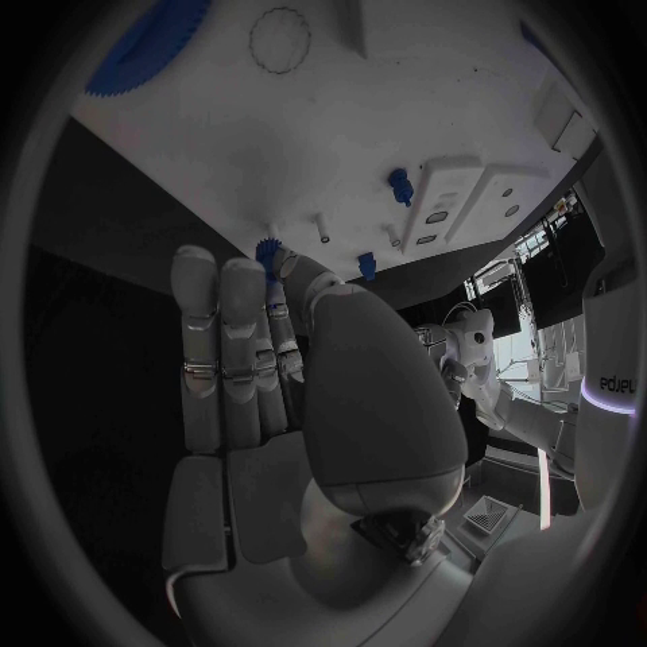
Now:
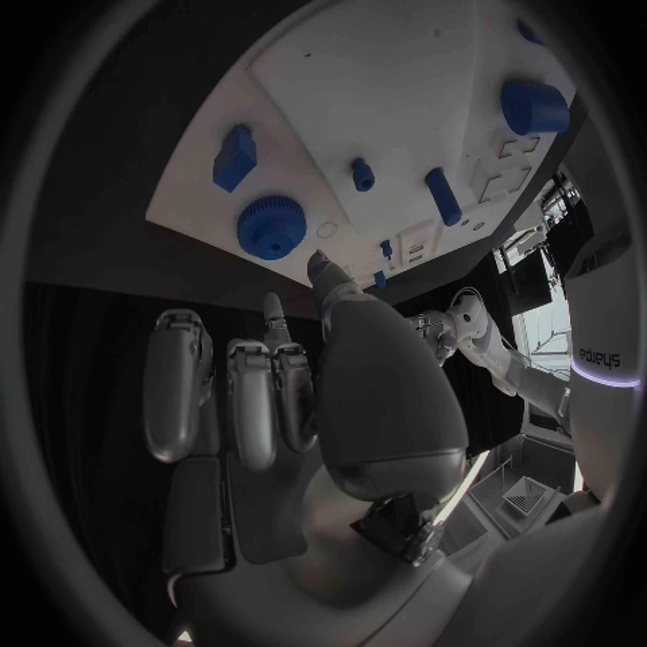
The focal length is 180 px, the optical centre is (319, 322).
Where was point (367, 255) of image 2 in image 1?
[359, 197]
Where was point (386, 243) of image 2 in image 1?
[402, 173]
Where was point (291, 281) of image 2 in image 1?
[205, 227]
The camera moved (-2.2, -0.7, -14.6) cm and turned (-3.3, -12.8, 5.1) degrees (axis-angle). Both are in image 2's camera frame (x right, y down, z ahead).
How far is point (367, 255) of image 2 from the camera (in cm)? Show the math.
In image 1: (359, 197)
Lens distortion: too large to triangulate
Estimated depth ≈ 25.6 cm
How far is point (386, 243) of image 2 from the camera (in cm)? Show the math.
In image 1: (402, 173)
Lens distortion: too large to triangulate
Estimated depth ≈ 22.8 cm
